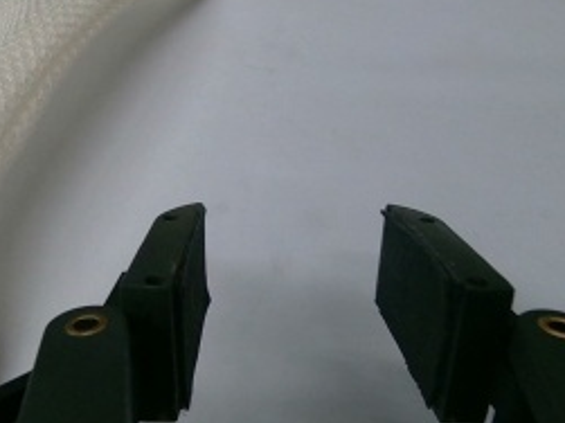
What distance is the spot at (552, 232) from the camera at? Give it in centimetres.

Looks like 14.5 cm.

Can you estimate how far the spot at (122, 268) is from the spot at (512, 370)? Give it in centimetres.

Just about 11.9 cm.

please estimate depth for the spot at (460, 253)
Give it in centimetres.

About 8.3 cm from the camera.

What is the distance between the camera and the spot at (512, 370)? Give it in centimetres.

Estimated at 7.0 cm.

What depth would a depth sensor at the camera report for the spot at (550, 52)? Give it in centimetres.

Its depth is about 20.0 cm.

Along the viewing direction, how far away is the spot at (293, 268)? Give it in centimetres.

14.7 cm or so.

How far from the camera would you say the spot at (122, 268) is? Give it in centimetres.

The depth is 15.4 cm.

